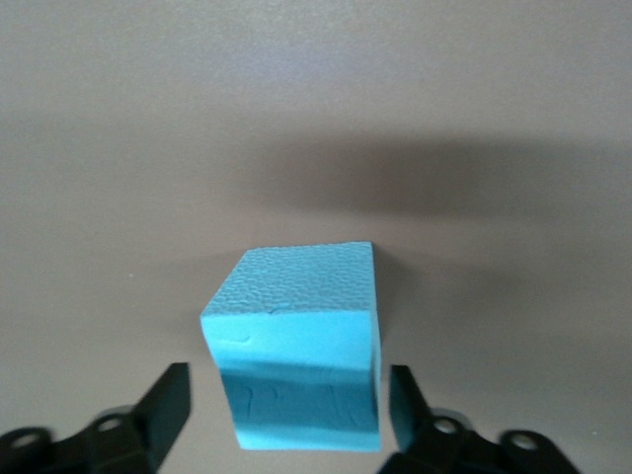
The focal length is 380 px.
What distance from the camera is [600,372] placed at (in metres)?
0.19

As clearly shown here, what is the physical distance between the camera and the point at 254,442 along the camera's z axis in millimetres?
153

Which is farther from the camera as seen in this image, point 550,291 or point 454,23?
point 550,291

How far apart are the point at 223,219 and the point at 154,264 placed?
48 millimetres

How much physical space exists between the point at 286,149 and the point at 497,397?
0.554ft

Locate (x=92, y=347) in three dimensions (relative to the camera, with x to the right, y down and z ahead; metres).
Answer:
(-0.134, 0.064, 0.224)

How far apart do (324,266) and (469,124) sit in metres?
0.08

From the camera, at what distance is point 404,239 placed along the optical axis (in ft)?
0.58

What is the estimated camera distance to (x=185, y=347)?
216 millimetres

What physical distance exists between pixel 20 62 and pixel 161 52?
0.219ft

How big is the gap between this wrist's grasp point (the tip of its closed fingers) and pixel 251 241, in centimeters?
6.6

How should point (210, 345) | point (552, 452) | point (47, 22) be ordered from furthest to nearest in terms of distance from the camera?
1. point (47, 22)
2. point (210, 345)
3. point (552, 452)

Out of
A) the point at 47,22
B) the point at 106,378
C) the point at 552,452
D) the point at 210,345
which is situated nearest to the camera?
the point at 552,452

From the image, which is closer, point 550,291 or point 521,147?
point 521,147

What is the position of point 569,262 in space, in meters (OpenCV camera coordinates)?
(0.113, 0.011, 0.171)

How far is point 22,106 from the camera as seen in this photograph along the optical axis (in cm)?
17.5

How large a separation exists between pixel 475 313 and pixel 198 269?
5.51 inches

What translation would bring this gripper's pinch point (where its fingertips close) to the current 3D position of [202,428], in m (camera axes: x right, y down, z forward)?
(-0.062, 0.059, 0.074)

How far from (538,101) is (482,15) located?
4.0 centimetres

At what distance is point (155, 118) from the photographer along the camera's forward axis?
170 mm

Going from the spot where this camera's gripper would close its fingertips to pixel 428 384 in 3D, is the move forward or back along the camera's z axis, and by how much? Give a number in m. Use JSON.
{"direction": "forward", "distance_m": 0.042}

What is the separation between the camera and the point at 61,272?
207 mm

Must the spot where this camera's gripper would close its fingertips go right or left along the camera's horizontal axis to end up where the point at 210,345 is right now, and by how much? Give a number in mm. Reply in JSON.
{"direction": "left", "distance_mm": 29}

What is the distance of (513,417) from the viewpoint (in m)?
0.21

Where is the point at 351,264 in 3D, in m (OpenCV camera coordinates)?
(0.014, 0.011, 0.161)

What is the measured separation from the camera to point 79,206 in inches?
7.53

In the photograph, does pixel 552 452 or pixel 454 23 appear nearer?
pixel 552 452
